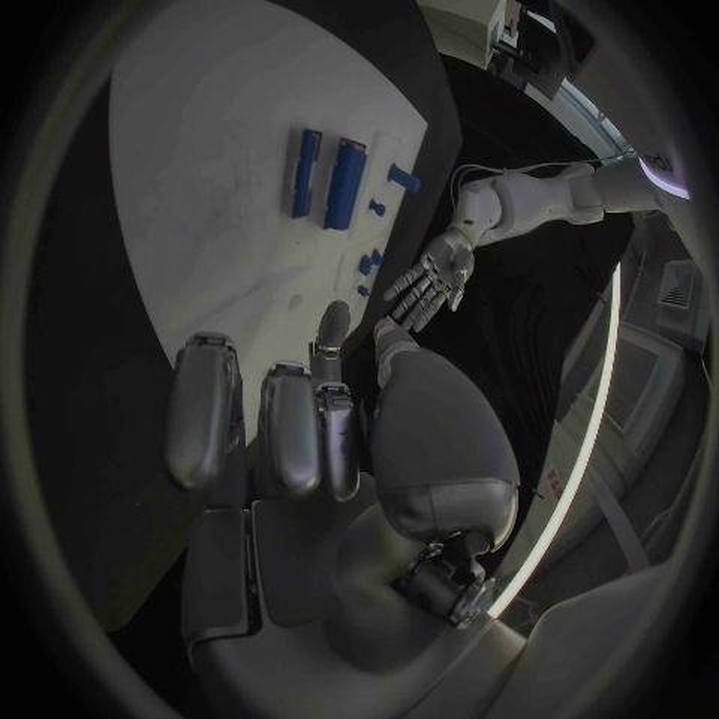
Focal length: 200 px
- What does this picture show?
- A wrist camera view shows a grey robot hand in the foreground, a light-coloured table with several blue parts on it, and another robot arm and hand beside the table.
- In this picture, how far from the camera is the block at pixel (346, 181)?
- The camera is 15.0 centimetres from the block at pixel (346, 181).
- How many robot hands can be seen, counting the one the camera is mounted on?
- Two robot hands can be seen.
